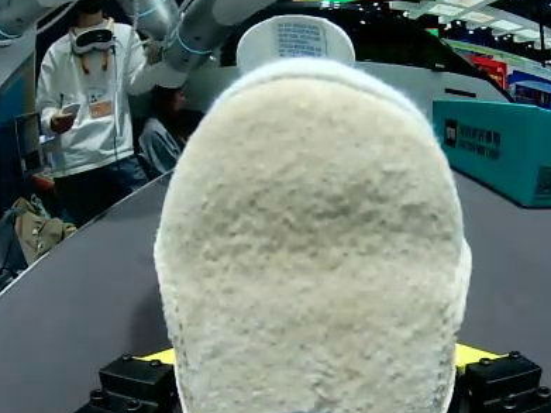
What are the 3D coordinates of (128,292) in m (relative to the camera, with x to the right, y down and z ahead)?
(-0.117, 0.063, 0.208)

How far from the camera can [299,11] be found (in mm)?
2256

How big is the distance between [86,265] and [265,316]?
0.288 meters

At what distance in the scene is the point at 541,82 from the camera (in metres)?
3.404

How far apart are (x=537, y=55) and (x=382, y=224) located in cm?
702.4

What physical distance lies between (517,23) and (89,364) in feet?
23.025

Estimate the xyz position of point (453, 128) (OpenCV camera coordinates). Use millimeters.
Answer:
(344, -164, 504)

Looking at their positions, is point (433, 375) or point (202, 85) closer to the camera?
point (433, 375)

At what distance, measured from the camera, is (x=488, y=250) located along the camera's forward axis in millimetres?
213

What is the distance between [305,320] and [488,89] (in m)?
3.163

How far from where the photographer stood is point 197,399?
2.15 inches

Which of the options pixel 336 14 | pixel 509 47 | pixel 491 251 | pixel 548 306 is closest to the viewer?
pixel 548 306

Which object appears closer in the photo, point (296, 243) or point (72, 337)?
point (296, 243)

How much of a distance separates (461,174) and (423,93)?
88.06 inches

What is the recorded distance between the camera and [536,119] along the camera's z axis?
25.7 cm

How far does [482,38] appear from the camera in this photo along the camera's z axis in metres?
3.858

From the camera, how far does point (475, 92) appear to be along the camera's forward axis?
2.209 meters

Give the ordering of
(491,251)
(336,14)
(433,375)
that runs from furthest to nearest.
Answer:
1. (336,14)
2. (491,251)
3. (433,375)

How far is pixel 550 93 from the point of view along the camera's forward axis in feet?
10.992

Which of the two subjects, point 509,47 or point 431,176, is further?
point 509,47

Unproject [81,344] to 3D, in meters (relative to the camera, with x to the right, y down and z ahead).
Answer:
(-0.133, 0.085, 0.151)

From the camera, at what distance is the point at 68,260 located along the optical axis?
27.7cm

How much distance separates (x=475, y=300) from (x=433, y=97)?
2.666 m
